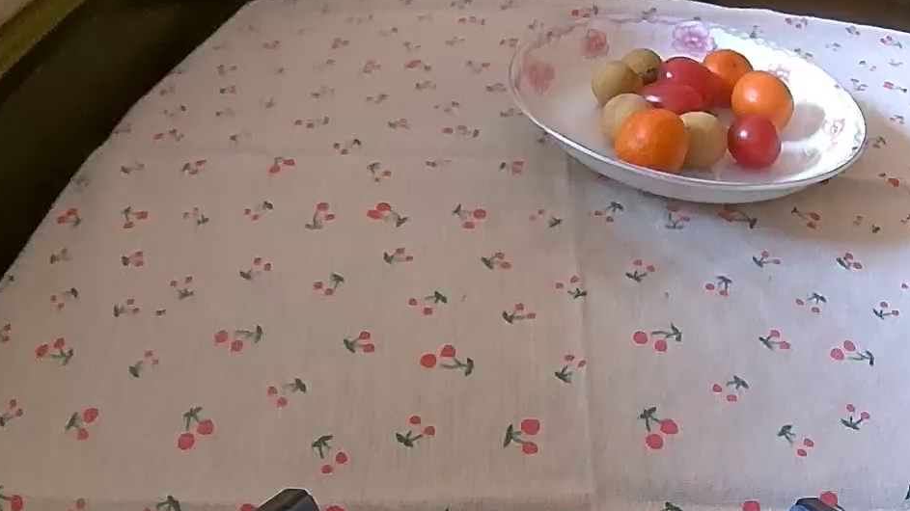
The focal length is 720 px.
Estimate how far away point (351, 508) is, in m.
0.21
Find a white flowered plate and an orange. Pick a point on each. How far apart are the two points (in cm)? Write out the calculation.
White flowered plate: at (551, 66), depth ~ 37.6 cm
Orange: at (653, 140), depth ~ 30.5 cm
Difference across the image ~ 7.8 cm
Depth difference = 37.6 - 30.5 = 7.1 cm
Straight-line distance = sqrt(difference across the image**2 + depth difference**2) = sqrt(7.8**2 + 7.1**2) = 10.5 cm
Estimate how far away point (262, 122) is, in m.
0.35
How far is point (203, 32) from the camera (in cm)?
47.4
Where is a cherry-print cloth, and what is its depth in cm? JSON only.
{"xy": [551, 397], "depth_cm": 25.1}
